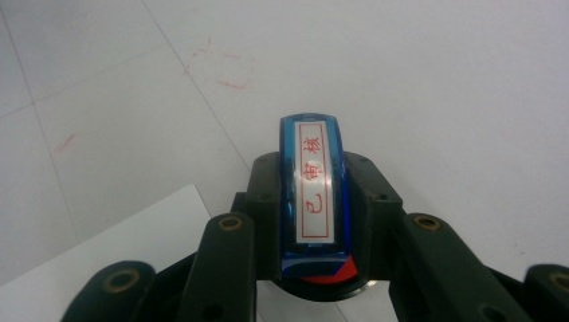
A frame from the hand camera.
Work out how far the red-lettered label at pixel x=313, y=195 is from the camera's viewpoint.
0.087 m
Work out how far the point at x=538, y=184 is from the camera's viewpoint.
0.152 m
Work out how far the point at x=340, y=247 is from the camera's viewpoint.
0.086 m
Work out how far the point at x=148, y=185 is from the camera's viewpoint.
0.157 m
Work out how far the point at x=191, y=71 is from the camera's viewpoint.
0.189 m
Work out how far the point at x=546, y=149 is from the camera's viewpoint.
0.160 m
